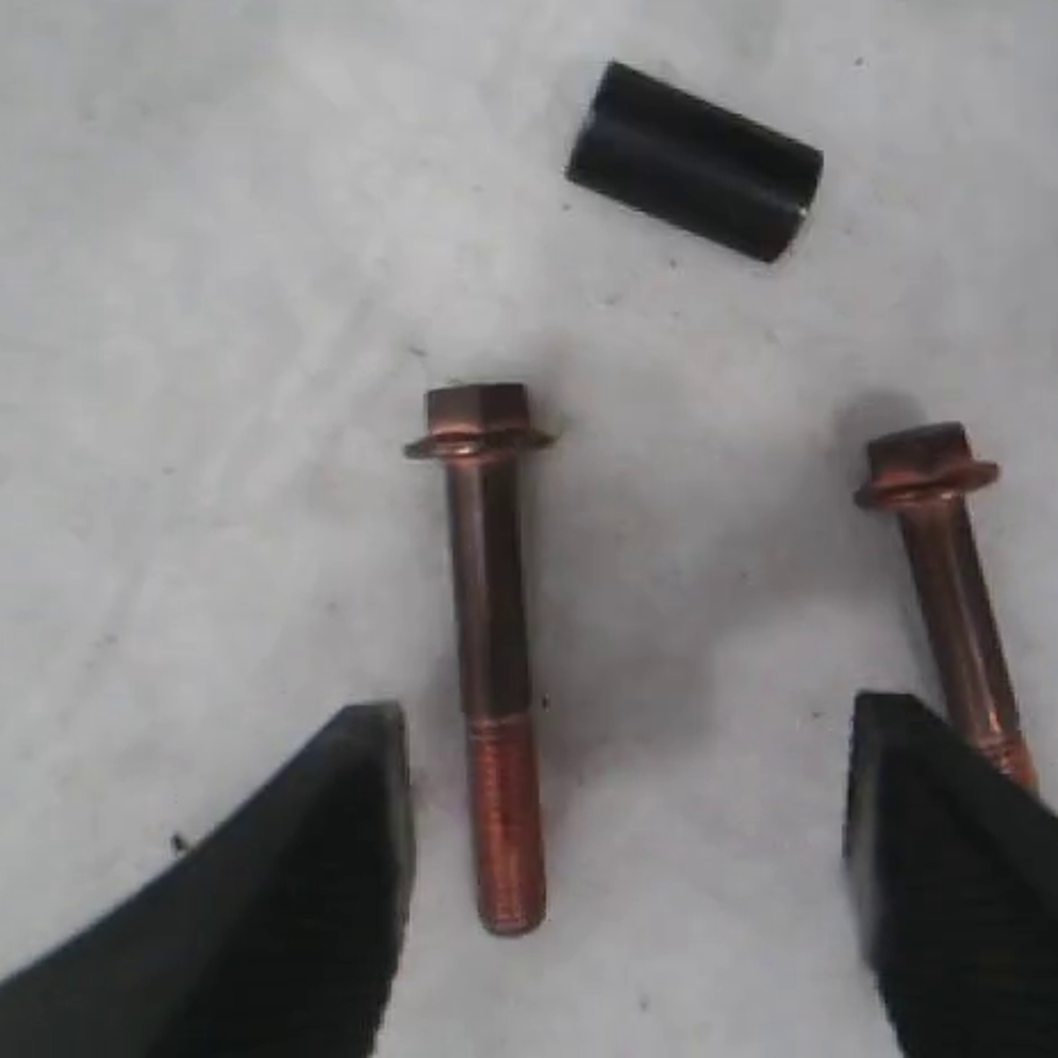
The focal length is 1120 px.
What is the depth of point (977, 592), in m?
0.156
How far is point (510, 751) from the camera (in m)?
0.143
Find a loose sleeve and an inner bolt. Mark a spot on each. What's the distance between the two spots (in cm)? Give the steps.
Loose sleeve: at (692, 160), depth ≈ 15.4 cm
Inner bolt: at (488, 647), depth ≈ 14.3 cm
Gap in the image plane ≈ 7.0 cm
Depth gap = 15.4 - 14.3 = 1.1 cm
Total distance = sqrt(gap in the image plane^2 + depth gap^2) = sqrt(7.0^2 + 1.1^2) = 7.1 cm
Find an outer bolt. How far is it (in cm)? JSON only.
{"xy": [952, 592], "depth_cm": 15.5}
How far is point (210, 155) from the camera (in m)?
0.153
